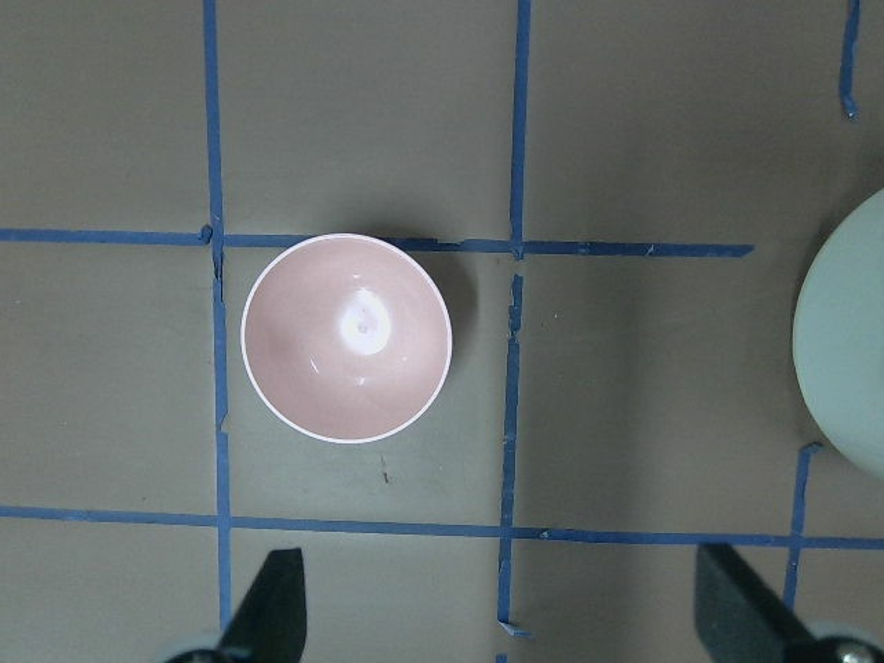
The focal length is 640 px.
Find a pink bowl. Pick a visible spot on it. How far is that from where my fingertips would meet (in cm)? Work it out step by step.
Where the fingertips would meet: at (495, 562), depth ≈ 16.0 cm
Pink bowl: at (346, 334), depth ≈ 51.5 cm
Forward = object depth − fingertip depth = 51.5 − 16.0 = 35.5 cm
Right of the fingertips ≈ -9.4 cm
Down from the fingertips ≈ -5.5 cm
Distance = √(forward² + right² + down²) = √(35.5² + (-9.4)² + (-5.5)²) = 37.1 cm
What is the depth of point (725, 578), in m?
0.130
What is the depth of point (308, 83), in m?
0.495
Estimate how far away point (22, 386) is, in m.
0.536
